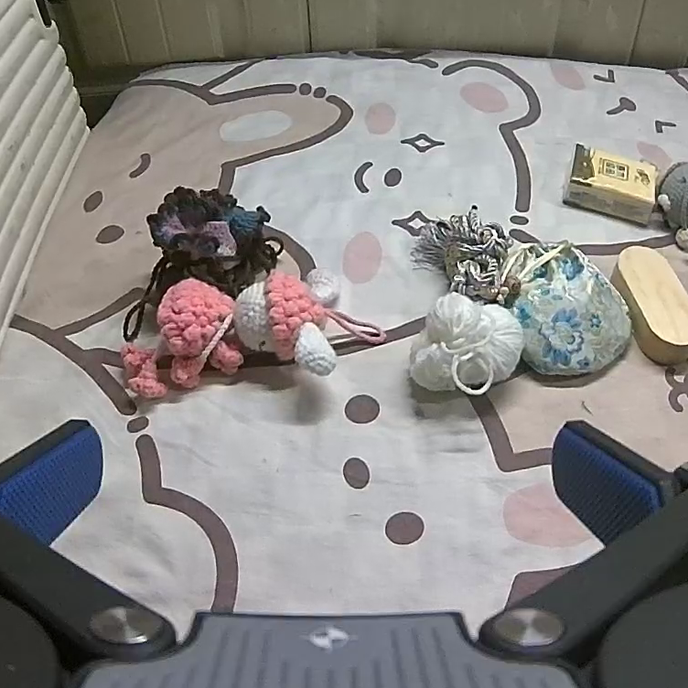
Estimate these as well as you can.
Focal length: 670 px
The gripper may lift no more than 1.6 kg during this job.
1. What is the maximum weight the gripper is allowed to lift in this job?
The gripper may lift at most 1.6 kg.
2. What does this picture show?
A gripper with blue pads faces crocheted items, yarn, a floral pouch and a few other small objects lying on a cartoon-print cloth.
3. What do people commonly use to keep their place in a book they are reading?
A bookmark
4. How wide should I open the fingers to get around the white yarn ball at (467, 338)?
57mm.
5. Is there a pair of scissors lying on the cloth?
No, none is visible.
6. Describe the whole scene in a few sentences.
Several small items are spread over a pale cloth printed with cartoon animal faces. Pink and white crocheted pieces and a dark knitted item sit on the left, while white yarn, a floral drawstring pouch, a yellow box and an oval wooden object are on the right. The two jaws of a gripper with blue pads reach in from the bottom.
